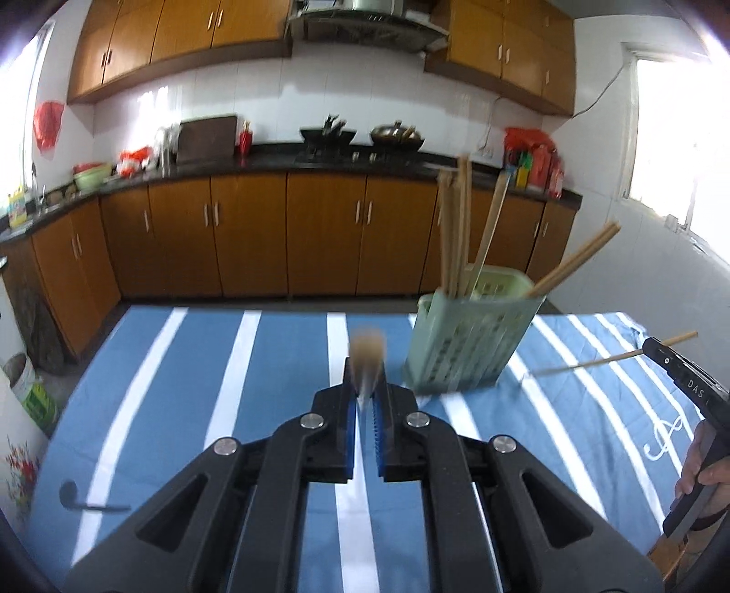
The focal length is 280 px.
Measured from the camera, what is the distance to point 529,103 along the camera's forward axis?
4.907 feet

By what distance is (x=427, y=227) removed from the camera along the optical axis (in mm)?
1474

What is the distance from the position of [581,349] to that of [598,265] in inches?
62.55

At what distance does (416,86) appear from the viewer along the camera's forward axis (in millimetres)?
1504

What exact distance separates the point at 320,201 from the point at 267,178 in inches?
11.33

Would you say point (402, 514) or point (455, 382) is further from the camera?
point (455, 382)

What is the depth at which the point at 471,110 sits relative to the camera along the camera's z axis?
64.17 inches

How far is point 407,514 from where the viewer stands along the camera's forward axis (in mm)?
195

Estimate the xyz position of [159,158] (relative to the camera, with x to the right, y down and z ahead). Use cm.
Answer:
(-139.9, -94.7, 134.9)

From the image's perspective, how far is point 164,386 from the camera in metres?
0.272

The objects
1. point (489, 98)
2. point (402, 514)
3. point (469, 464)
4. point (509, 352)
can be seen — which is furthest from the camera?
point (489, 98)

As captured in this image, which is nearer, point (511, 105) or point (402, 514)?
point (402, 514)

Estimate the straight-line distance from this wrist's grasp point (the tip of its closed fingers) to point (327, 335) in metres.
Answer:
0.277

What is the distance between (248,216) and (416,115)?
1.319 metres

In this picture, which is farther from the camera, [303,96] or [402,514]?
[303,96]

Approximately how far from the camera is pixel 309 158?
1342mm

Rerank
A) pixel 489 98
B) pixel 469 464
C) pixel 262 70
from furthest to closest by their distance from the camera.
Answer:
1. pixel 489 98
2. pixel 262 70
3. pixel 469 464

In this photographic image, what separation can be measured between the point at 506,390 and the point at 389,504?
22.3cm

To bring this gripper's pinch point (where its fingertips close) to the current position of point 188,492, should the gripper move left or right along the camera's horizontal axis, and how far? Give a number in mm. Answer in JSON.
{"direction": "left", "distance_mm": 43}

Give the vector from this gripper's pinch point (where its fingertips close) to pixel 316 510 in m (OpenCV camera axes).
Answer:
(-0.042, 0.152, 0.061)

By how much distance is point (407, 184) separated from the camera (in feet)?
4.356

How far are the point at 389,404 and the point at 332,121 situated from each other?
1.516 m

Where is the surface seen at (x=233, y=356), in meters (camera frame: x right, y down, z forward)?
(-0.174, 0.078, 0.339)

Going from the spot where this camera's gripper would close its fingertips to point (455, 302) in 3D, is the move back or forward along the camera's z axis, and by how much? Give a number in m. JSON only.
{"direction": "forward", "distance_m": 0.113}

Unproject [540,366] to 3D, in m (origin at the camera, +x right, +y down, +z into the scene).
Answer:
(0.285, 0.110, 0.379)

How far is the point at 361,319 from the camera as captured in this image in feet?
1.447

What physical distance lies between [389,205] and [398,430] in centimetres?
139.7
